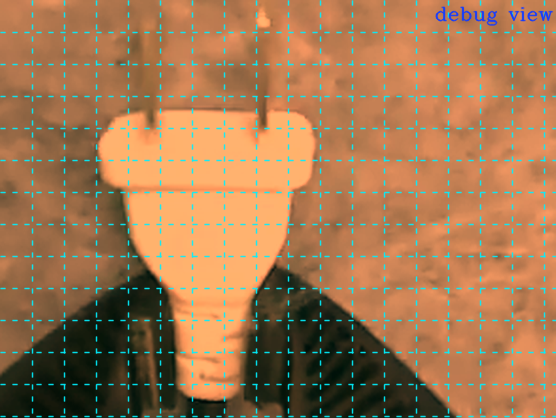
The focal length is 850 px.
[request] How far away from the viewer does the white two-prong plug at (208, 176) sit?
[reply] 4.3 inches
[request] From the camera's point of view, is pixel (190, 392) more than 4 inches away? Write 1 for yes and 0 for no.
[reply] 1
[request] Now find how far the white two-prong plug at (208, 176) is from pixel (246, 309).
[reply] 0.8 inches
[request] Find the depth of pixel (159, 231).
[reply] 4.4 inches
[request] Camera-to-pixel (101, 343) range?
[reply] 4.2 inches
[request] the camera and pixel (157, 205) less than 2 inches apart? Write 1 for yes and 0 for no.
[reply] 0
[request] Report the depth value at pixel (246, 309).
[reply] 4.7 inches
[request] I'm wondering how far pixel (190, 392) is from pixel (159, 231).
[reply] 1.0 inches
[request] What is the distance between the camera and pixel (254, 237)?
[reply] 4.4 inches
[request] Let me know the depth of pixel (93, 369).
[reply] 4.1 inches
